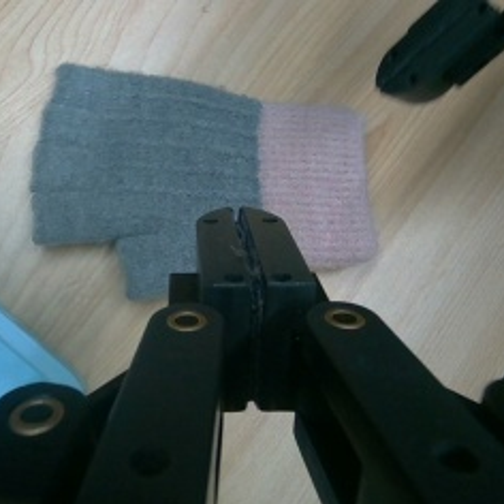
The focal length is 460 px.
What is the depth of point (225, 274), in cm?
9.1
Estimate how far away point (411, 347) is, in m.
0.22
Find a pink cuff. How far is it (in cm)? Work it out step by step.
Position in the image: (312, 180)
Edges: (305, 106), (326, 267)
Size in pixels = √((326 − 305)² + (267 − 106)²) = 162 px
Actual size ≈ 8.4 cm
Distance from the camera = focal length × actual size ÷ size in pixels = 460 × 8.4 ÷ 162 = 23.9 cm
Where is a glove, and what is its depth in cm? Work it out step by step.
Position in the image: (163, 150)
Edges: (32, 171), (370, 218)
Size in pixels = √((370 − 32)² + (218 − 171)²) = 341 px
Actual size ≈ 16.4 cm
Distance from the camera = focal length × actual size ÷ size in pixels = 460 × 16.4 ÷ 341 = 22.1 cm
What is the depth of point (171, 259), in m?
0.21
